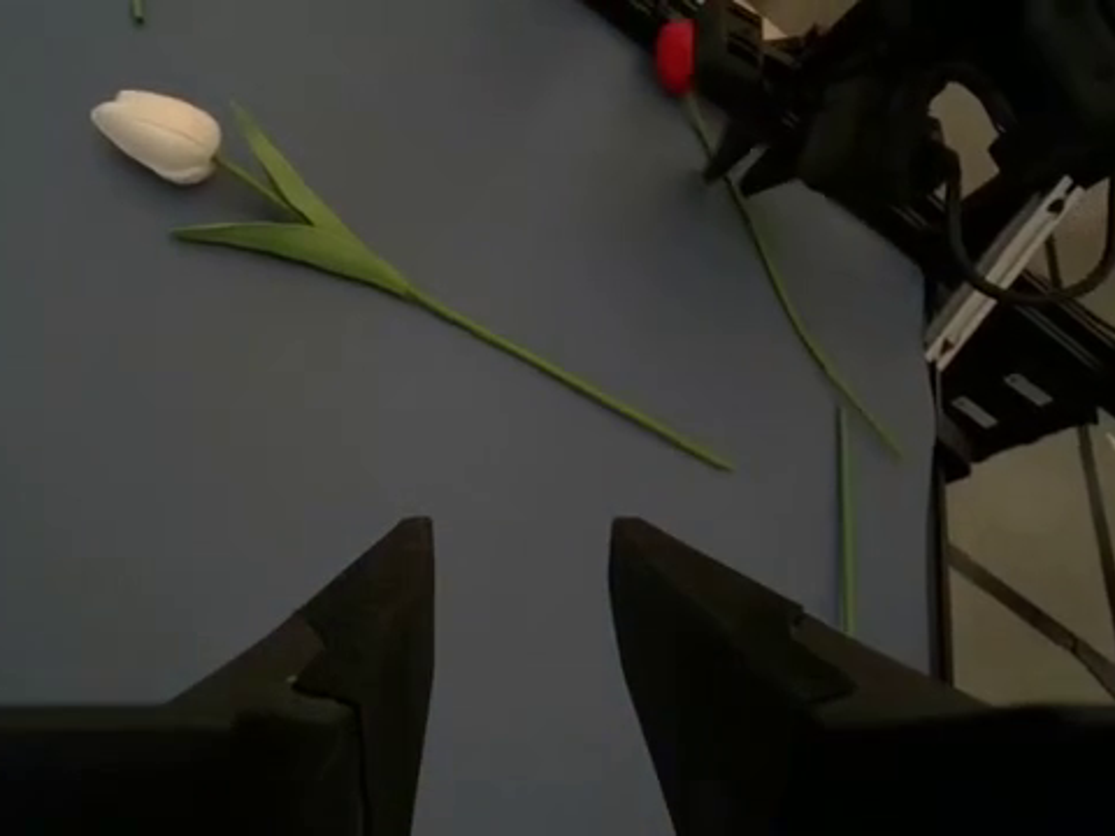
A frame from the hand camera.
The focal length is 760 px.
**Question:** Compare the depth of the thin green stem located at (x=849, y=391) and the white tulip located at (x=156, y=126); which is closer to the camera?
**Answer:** the white tulip

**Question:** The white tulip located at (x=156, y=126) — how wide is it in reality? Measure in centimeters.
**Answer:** 2.9 cm

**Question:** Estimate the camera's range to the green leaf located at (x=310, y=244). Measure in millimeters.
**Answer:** 327 mm

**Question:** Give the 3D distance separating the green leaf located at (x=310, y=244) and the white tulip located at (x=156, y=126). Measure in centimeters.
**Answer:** 7.5 cm

